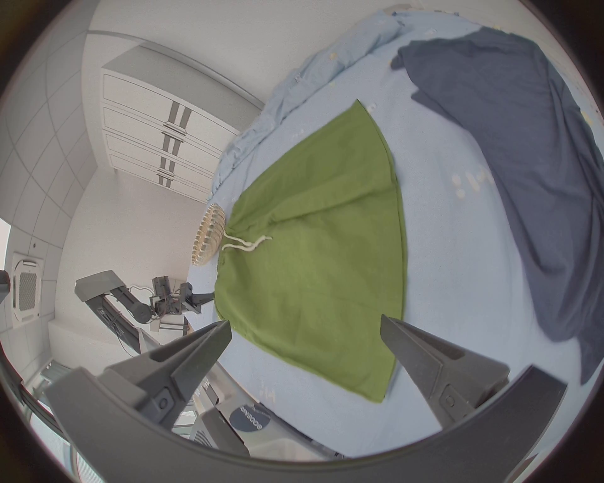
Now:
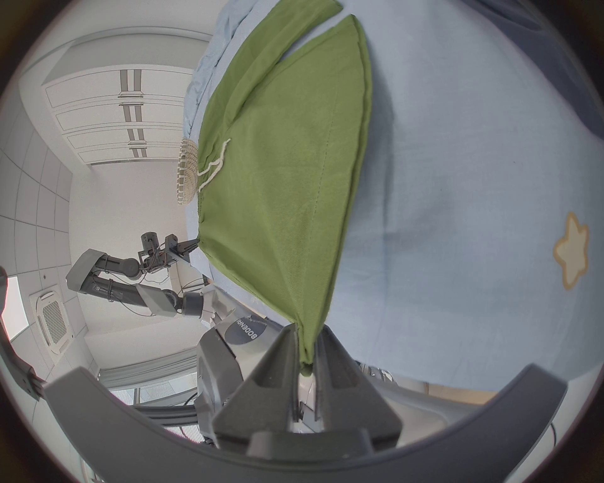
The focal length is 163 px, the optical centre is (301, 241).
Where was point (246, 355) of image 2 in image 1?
[253, 443]
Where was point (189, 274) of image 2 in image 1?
hidden
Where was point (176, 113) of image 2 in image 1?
[209, 161]
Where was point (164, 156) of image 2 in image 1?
[186, 193]
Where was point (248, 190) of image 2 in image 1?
[284, 319]
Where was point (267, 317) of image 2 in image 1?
[271, 412]
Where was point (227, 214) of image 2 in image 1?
[253, 321]
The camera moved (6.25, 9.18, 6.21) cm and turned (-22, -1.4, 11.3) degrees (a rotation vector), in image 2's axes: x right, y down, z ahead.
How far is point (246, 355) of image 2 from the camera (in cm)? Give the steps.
Same point in image 1: (253, 443)
Lens distortion: too large to triangulate
Estimated depth ≈ 19.3 cm
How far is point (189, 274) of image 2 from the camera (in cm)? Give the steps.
Same point in image 1: hidden, so can't triangulate
Estimated depth ≈ 296.0 cm
